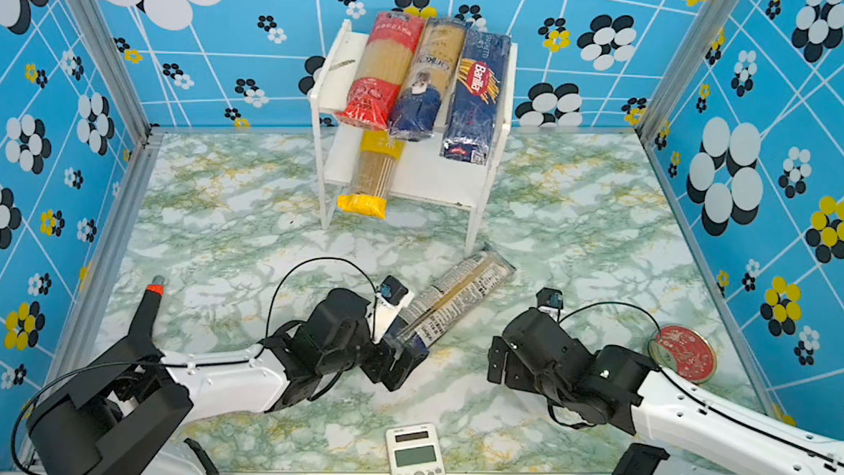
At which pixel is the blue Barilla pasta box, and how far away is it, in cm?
(481, 69), 78.9 cm
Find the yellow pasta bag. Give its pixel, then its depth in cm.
(381, 154), 92.5 cm
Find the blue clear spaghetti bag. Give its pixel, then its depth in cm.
(432, 67), 80.8 cm
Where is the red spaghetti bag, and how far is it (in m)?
(371, 101), 0.741 m
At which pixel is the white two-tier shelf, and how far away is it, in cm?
(416, 176), 92.4 cm
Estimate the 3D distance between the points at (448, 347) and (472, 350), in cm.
4.1
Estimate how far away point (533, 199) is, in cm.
110.3
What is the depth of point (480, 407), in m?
0.843
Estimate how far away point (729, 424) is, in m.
0.498
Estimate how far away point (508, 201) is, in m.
1.101
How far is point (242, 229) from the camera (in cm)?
105.7
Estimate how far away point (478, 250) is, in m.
1.006
